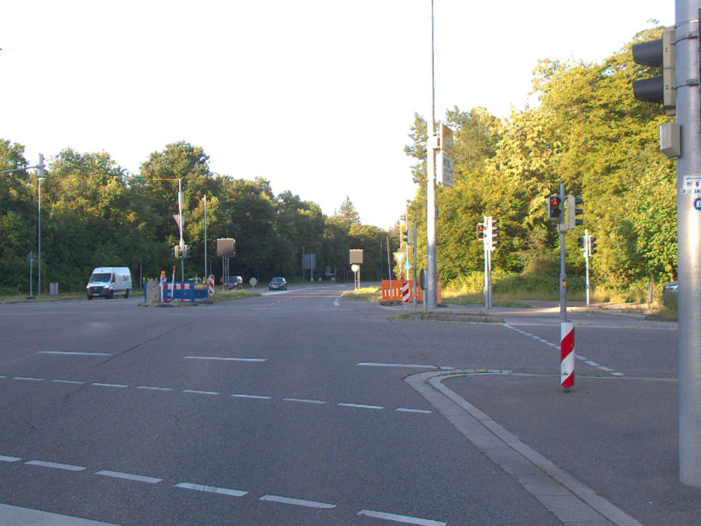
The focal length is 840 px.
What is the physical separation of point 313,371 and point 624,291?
116ft

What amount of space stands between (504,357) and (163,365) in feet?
18.2

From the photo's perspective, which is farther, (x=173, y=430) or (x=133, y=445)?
(x=173, y=430)

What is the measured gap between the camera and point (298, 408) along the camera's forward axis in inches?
353

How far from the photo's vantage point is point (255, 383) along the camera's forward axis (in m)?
10.9

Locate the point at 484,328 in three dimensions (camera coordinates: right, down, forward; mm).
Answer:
(3137, 1447, 19861)

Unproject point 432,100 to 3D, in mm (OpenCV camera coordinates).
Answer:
(3308, -6256, 34372)

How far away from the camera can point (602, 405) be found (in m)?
9.36

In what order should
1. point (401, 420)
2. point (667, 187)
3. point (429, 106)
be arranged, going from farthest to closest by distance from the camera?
1. point (667, 187)
2. point (429, 106)
3. point (401, 420)

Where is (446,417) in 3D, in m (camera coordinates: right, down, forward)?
(0.97, 1.51, 8.64)

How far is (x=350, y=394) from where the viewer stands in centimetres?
1005

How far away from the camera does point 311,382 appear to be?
1099 centimetres

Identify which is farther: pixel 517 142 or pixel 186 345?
pixel 517 142

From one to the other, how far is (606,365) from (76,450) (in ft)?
28.5

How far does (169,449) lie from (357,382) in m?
4.21

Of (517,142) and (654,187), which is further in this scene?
(517,142)

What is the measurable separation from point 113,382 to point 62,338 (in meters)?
7.82

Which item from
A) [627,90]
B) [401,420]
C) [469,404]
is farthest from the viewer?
[627,90]

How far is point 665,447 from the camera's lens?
721 centimetres

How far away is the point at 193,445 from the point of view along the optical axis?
7.23 metres

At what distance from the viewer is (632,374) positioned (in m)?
11.9

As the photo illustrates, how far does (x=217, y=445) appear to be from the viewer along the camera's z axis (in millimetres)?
7192

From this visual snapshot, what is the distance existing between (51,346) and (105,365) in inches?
150
